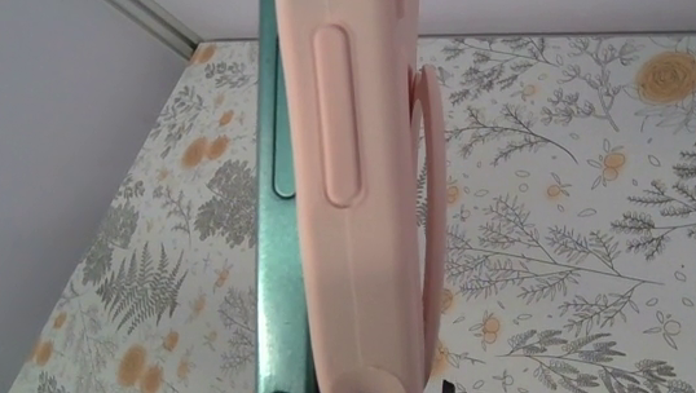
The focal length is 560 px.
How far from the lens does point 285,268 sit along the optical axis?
0.232 feet

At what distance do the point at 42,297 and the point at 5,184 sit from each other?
14.8cm

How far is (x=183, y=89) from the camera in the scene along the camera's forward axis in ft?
2.442

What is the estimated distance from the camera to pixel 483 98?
0.429 metres

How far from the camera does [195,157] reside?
655 mm

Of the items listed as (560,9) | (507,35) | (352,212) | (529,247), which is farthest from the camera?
(507,35)

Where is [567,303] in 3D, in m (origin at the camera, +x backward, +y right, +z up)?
(-0.316, 0.132, -0.064)

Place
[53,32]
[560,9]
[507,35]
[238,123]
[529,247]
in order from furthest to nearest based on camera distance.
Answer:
[53,32] → [238,123] → [507,35] → [560,9] → [529,247]

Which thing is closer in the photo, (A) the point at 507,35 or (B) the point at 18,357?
(A) the point at 507,35

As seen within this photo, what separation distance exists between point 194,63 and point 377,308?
0.746 m

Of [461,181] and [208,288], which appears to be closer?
[461,181]

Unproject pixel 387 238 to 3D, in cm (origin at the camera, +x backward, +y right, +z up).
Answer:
(-5.9, 0.4, -0.4)

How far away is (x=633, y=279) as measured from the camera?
0.298 m

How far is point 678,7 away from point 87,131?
680 millimetres

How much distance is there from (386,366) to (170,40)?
2.646 feet

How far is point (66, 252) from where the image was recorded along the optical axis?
754 mm

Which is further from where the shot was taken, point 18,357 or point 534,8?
point 18,357

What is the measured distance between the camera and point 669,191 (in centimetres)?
30.7

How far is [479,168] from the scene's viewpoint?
0.401 meters

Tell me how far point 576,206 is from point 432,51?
0.210 meters

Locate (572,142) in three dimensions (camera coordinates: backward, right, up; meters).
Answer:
(-0.362, 0.152, 0.036)

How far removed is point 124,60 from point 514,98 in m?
0.557

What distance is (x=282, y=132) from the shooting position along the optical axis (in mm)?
71
